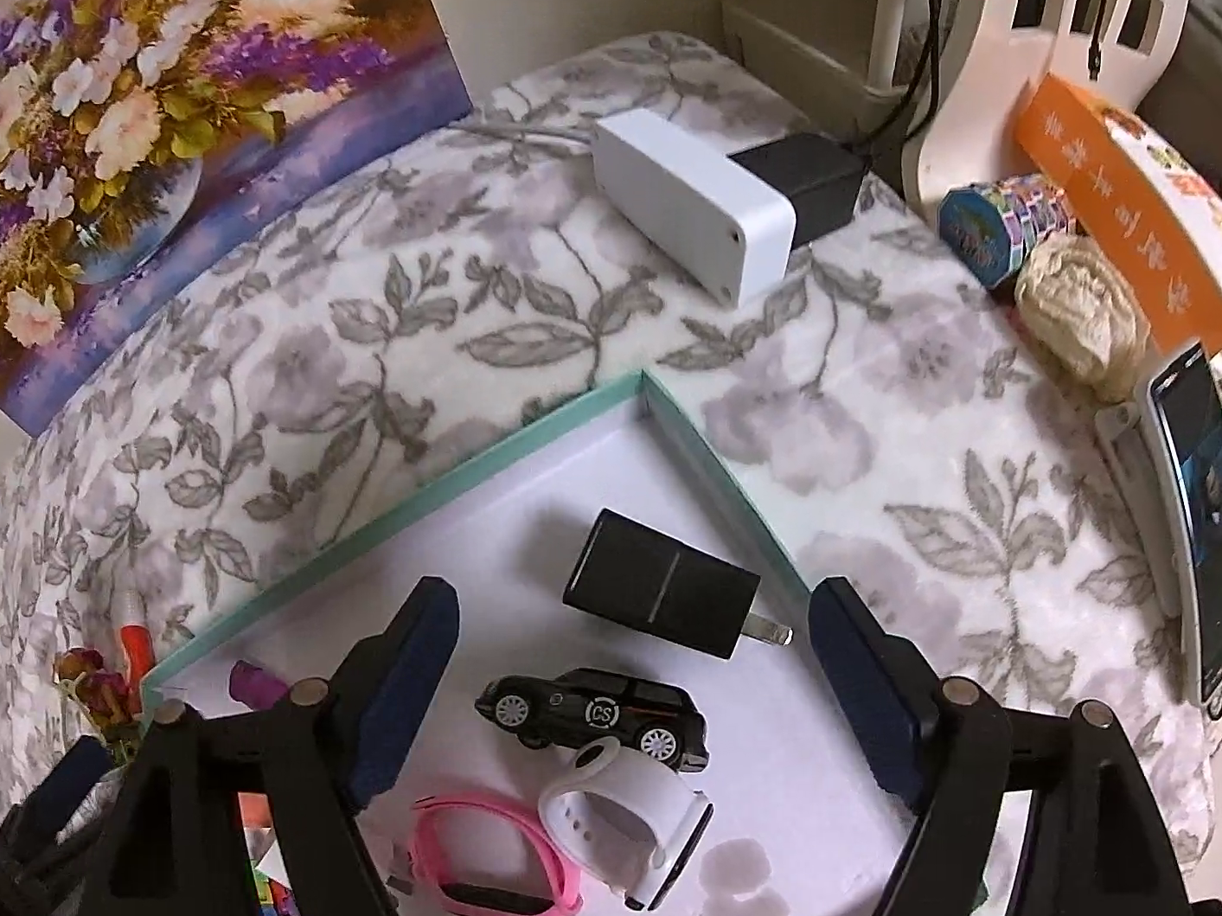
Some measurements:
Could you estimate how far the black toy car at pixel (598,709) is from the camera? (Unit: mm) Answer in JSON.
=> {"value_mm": 140}
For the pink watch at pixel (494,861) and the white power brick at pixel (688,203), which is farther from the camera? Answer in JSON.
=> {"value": "white power brick"}
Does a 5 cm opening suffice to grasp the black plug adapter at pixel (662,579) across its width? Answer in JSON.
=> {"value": true}
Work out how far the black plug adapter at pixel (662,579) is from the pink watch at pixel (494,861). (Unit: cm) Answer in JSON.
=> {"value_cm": 12.9}
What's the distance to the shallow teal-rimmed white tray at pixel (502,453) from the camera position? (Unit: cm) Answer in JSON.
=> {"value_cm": 18.3}
